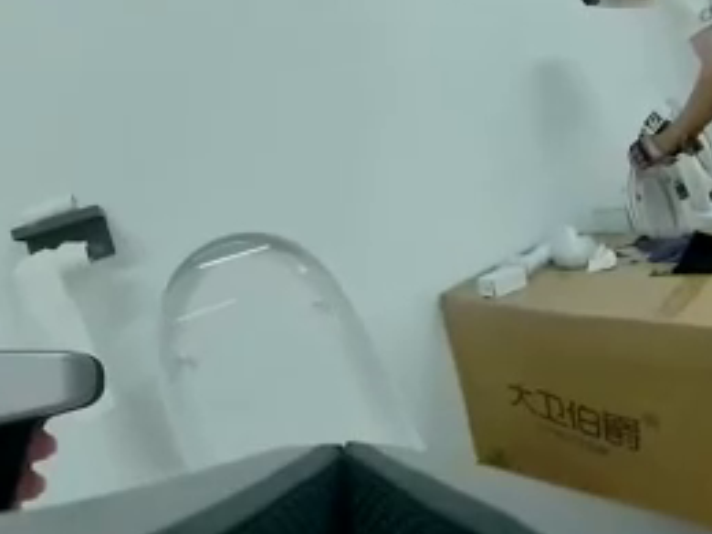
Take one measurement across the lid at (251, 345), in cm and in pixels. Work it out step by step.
True size ≈ 35.9 cm
Edge pixels: (159, 356), (366, 333)
Apparent size = √((366 − 159)² + (356 − 333)²) = 208 px
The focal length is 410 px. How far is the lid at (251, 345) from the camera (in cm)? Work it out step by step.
Distance from the camera = focal length × true size ÷ apparent size = 410 × 35.9 ÷ 208 = 70.8 cm
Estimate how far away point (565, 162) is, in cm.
134.6
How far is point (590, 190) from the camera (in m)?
1.403
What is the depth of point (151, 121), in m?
0.829
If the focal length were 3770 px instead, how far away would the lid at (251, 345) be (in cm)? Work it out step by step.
Distance from the camera = focal length × true size ÷ apparent size = 3770 × 35.9 ÷ 208 = 650.7 cm
